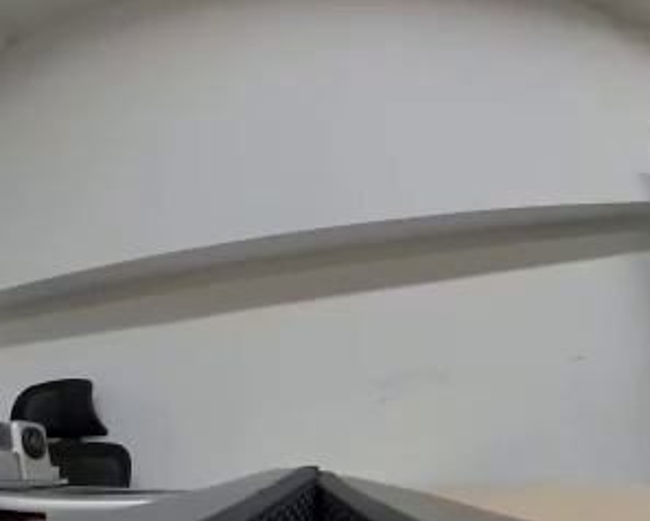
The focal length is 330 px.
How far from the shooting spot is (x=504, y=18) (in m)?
1.384

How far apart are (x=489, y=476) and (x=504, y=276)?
635 mm

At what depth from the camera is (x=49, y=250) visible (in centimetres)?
84.3

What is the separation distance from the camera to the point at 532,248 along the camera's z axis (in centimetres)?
107.4

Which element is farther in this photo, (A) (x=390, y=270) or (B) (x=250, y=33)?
(B) (x=250, y=33)

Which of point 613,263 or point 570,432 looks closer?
point 570,432

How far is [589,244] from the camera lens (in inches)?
43.14

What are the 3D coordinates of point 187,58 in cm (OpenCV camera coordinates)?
(-52.9, -79.8, 115.3)

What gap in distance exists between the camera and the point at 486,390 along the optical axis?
89.9cm

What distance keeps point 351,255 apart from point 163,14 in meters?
1.427

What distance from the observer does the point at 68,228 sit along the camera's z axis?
2.860 ft

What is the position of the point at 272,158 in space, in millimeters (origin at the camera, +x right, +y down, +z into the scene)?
(-155, -305, 971)

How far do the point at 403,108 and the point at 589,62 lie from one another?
48.18 inches

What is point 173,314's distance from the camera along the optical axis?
36.97 inches

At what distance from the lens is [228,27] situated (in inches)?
48.43

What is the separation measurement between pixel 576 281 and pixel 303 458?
43.83 inches

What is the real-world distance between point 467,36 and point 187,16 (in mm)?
1232

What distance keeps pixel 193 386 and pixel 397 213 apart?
29.93 inches

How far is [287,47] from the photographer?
118.0 centimetres

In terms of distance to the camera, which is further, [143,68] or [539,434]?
[143,68]

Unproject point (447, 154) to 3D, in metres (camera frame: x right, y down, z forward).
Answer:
(0.386, -0.341, 1.008)
